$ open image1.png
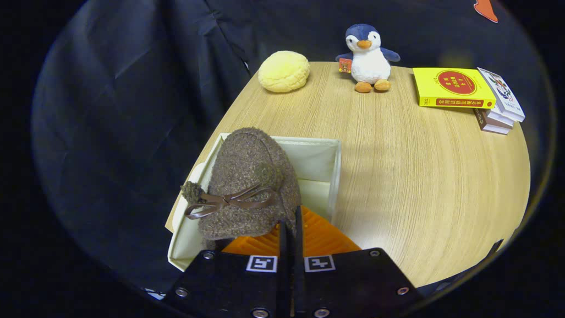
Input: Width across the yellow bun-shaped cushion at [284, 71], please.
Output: 16.4 centimetres
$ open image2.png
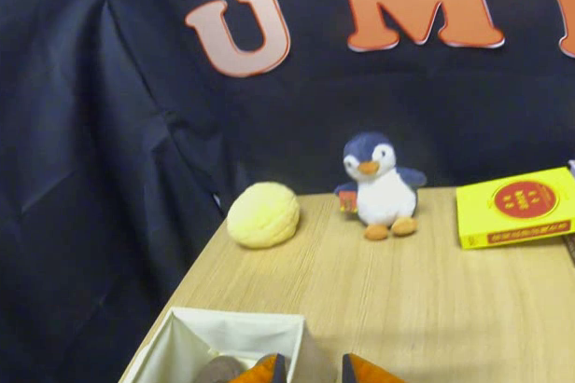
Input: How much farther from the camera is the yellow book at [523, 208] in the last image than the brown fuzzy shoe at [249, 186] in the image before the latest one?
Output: 34.0 centimetres
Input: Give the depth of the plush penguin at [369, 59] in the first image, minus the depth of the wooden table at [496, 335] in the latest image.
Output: 6.9 centimetres
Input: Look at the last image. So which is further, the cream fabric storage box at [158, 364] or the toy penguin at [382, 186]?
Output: the toy penguin
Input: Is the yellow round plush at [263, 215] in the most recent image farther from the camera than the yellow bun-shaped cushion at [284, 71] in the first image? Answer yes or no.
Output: yes
